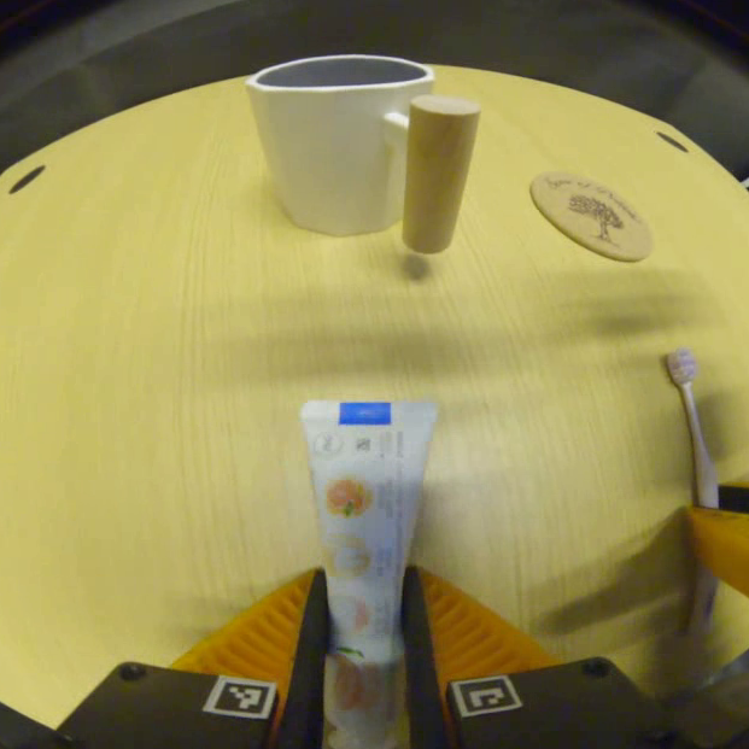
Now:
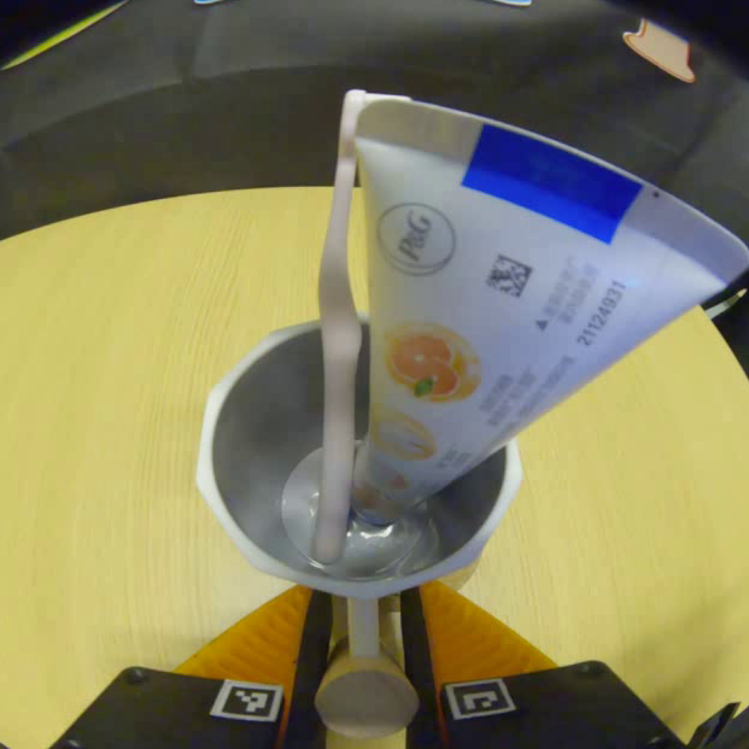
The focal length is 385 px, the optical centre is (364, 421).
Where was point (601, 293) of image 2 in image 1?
moved
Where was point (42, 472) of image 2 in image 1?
[190, 186]
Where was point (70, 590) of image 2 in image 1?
[241, 270]
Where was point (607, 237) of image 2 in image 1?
moved
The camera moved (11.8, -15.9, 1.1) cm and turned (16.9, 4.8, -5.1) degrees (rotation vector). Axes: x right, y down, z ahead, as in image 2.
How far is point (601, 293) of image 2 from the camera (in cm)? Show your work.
Match in image 1: it moved, so can't triangulate
Depth ≈ 3.8 cm
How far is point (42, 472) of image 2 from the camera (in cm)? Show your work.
Match in image 1: (190, 186)
Lens distortion: too large to triangulate
Depth ≈ 20.3 cm
